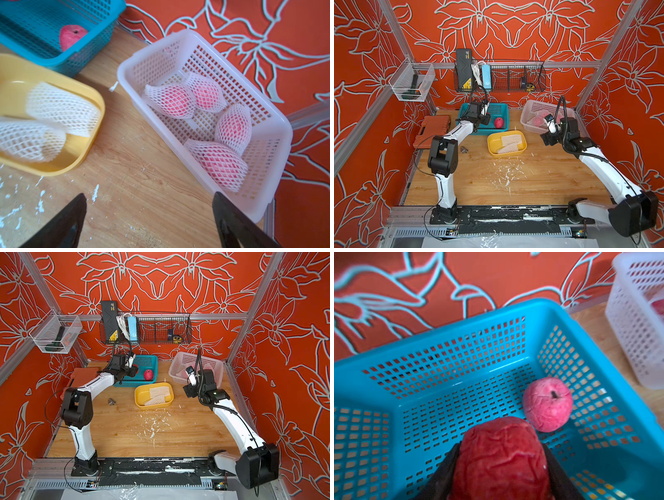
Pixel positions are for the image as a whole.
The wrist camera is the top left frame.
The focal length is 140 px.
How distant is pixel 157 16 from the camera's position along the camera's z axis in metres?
0.41

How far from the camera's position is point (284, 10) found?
322 mm

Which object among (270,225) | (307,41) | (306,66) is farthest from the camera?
(270,225)

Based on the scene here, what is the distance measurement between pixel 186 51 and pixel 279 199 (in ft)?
1.56

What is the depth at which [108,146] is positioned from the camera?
0.30m

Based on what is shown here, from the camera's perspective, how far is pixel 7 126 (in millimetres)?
200

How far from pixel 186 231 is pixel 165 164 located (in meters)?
0.13

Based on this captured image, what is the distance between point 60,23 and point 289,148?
0.65m

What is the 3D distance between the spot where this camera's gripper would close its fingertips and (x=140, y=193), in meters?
0.22

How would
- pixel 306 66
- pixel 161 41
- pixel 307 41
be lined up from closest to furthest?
pixel 161 41
pixel 307 41
pixel 306 66

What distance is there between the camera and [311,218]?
365 mm

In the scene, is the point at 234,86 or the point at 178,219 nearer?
the point at 178,219

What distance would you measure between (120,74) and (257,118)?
1.160 feet

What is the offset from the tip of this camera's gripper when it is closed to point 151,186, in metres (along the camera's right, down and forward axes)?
(-0.022, 0.077, 0.205)

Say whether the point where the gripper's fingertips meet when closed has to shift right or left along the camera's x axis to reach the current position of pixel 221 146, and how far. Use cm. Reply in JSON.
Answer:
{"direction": "right", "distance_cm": 12.6}

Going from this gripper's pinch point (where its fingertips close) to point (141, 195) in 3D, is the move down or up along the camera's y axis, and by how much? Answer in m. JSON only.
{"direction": "down", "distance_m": 0.090}

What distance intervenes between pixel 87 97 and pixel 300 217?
0.57 meters

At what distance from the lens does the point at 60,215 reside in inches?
2.72

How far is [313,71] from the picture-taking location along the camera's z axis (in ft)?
1.29

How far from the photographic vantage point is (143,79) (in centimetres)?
33.3

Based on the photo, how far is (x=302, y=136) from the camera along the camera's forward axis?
0.47 meters

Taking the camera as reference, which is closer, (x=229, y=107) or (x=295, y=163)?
(x=229, y=107)

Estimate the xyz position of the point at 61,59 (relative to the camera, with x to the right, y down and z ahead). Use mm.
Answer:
(-182, -104, 222)

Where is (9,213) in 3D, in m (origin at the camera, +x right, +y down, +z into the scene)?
(-0.258, 0.139, 0.206)

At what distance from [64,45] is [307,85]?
63.4cm

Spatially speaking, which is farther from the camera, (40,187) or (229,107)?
(229,107)

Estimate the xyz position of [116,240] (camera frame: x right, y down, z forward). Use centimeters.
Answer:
(-8.9, 19.6, 24.7)
